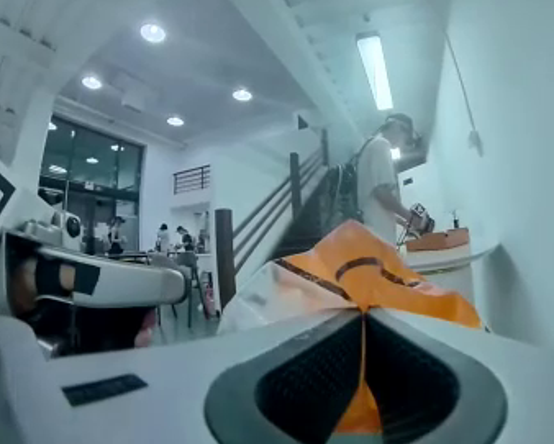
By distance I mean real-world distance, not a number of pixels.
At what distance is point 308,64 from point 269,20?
64.4 centimetres

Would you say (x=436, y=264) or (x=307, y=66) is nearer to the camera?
(x=436, y=264)

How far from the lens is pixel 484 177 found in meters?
1.053

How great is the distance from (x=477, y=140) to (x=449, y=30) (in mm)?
828

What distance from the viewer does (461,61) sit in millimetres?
1012

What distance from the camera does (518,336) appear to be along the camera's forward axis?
30.63 inches

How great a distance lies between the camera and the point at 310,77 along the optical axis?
229.6 centimetres

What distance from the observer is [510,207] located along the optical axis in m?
0.767

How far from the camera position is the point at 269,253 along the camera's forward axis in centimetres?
410.6

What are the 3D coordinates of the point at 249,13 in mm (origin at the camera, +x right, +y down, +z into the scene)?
(-312, -1480, 1507)

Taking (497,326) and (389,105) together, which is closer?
(497,326)

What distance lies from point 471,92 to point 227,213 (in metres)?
2.927

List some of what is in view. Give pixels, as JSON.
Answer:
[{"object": "pack", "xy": [372, 272]}]

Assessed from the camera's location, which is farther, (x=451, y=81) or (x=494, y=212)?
(x=451, y=81)

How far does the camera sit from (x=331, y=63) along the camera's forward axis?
7.469 feet

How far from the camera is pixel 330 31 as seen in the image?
184.3 cm

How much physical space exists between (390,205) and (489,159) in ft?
1.984

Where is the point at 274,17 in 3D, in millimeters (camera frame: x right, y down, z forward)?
(-129, -1493, 1526)
